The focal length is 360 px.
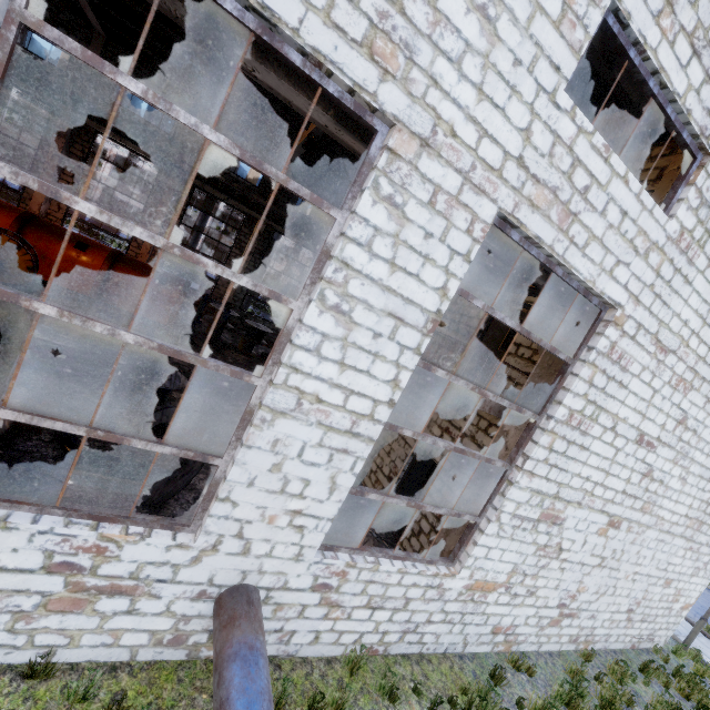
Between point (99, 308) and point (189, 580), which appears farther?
point (99, 308)

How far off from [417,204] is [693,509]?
10.6m

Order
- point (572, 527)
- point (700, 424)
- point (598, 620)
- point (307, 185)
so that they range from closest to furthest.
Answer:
point (572, 527), point (700, 424), point (598, 620), point (307, 185)

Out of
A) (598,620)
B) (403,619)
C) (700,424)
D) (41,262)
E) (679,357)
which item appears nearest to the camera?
(403,619)

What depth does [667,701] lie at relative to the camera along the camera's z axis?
789cm

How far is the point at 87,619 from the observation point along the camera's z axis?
13.2 ft

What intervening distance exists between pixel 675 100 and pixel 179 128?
19851 millimetres

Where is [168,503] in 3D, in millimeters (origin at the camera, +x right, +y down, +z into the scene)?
(-3421, 2710, 6496)

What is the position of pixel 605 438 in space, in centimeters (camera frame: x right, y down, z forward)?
(459, 154, 651)

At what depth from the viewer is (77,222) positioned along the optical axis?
31781 millimetres

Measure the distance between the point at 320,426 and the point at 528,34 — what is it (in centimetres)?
485

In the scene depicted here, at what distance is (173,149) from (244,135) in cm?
372

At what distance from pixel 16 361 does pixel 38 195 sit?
48.7 ft

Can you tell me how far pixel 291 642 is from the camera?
17.3 ft

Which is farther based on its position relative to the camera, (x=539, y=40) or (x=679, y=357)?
(x=679, y=357)

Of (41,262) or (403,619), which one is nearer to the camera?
(403,619)

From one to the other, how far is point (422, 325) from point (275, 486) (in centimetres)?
267

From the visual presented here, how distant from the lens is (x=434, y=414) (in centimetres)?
933

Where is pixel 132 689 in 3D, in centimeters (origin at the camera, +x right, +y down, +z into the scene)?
(-260, 390, 414)

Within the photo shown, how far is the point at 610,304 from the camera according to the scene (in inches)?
217

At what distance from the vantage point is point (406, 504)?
5.44m

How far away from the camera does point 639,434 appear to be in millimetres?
6867

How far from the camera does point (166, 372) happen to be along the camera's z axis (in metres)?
9.83
